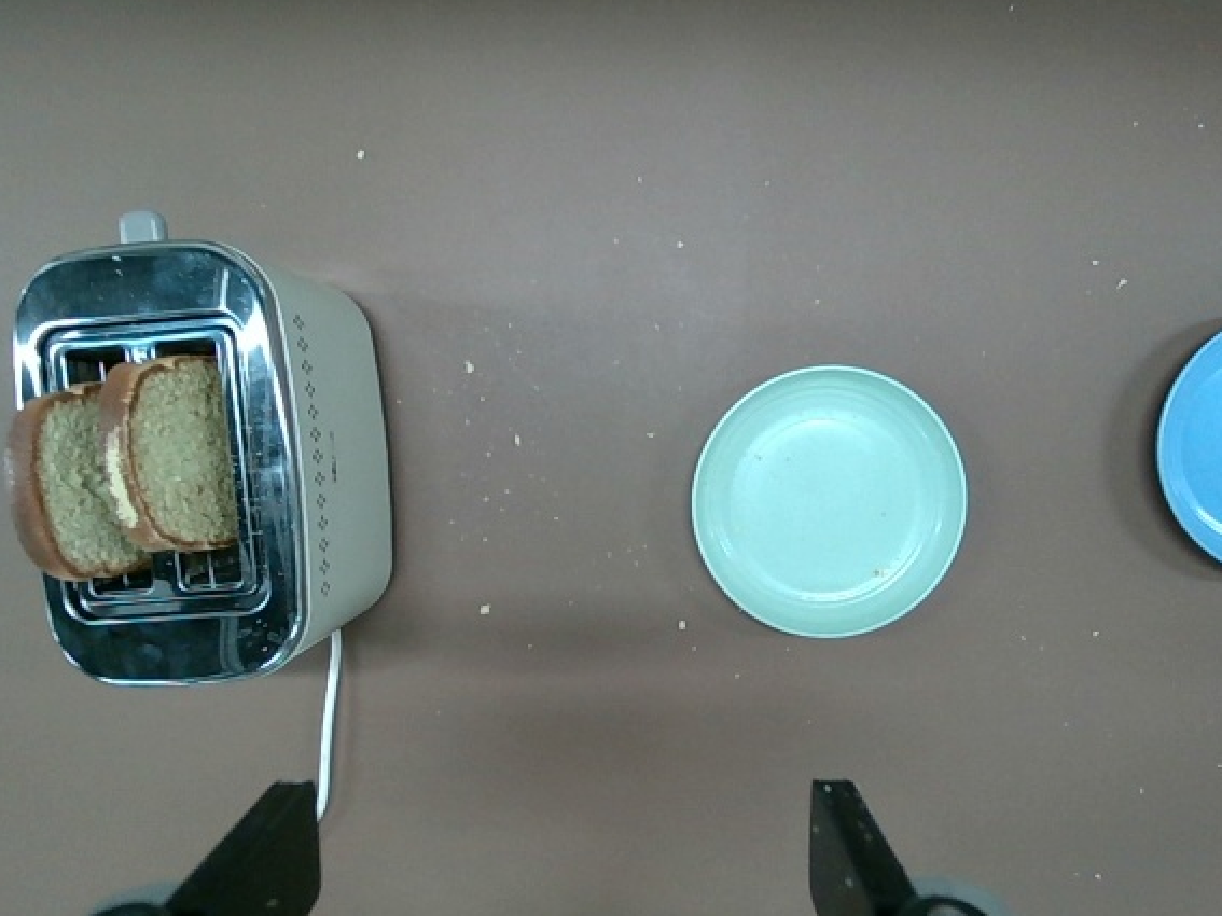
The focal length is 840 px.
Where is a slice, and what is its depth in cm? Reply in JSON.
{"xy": [164, 427], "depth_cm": 43.7}
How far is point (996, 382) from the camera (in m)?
0.619
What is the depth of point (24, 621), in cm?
65.9
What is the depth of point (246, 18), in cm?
62.0
